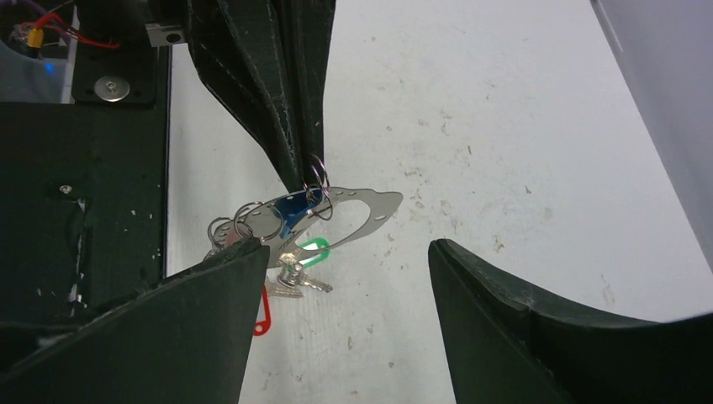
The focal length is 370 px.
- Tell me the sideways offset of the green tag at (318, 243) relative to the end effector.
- About 0.032m to the left, I think.
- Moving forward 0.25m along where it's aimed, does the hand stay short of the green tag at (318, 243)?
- no
